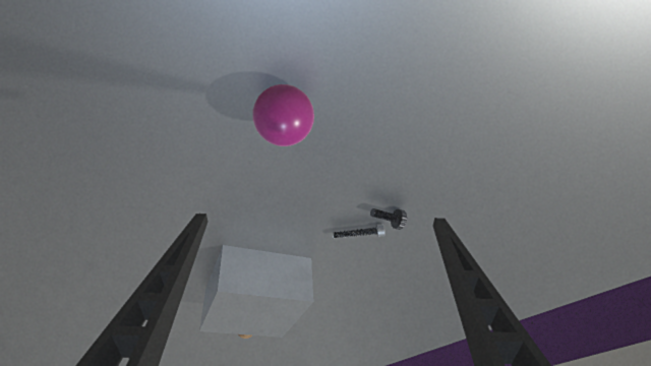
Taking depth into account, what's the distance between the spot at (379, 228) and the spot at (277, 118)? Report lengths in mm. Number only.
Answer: 141
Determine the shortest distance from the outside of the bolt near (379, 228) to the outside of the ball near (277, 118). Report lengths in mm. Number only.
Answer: 109
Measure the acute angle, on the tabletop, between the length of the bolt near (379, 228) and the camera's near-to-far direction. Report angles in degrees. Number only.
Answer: 89
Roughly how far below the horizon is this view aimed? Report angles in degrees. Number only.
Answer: 41
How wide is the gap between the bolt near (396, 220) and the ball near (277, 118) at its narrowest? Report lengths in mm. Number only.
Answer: 92
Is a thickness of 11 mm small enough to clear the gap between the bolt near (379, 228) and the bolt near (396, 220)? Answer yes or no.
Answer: no
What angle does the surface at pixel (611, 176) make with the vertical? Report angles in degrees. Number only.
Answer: 90
